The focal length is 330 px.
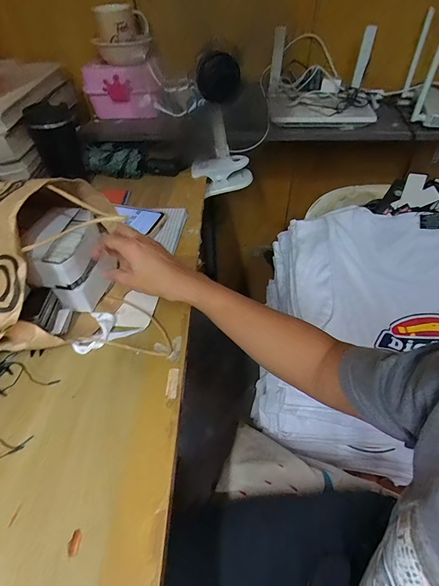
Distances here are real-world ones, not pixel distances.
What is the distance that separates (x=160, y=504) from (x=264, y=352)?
17.9cm

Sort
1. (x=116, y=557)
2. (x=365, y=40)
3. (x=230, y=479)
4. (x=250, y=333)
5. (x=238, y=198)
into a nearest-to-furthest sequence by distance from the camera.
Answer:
1. (x=116, y=557)
2. (x=250, y=333)
3. (x=230, y=479)
4. (x=365, y=40)
5. (x=238, y=198)

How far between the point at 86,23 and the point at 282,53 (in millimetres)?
476

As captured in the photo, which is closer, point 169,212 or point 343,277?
point 169,212

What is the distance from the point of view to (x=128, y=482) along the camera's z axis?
31.1cm

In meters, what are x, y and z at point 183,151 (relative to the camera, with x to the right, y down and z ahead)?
(-0.090, -0.350, 0.813)

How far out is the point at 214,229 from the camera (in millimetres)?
1139

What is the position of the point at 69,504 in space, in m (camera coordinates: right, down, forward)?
(-0.138, 0.194, 0.300)

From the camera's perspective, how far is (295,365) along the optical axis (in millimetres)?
367

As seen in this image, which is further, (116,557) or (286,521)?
(286,521)

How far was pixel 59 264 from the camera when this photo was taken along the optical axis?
38.3cm

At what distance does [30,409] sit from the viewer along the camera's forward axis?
364 mm

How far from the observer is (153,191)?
2.311ft

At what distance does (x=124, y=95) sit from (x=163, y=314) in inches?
23.34

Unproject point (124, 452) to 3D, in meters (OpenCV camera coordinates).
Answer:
(-0.096, 0.161, 0.331)

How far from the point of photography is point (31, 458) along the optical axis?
33.0cm

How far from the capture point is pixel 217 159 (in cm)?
72.1

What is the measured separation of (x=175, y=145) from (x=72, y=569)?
0.800 meters

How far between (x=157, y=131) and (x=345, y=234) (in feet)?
1.674

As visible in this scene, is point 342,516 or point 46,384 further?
point 342,516

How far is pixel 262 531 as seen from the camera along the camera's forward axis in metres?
0.420

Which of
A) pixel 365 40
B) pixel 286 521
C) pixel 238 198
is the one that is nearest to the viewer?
pixel 286 521

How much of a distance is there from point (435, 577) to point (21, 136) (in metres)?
0.789
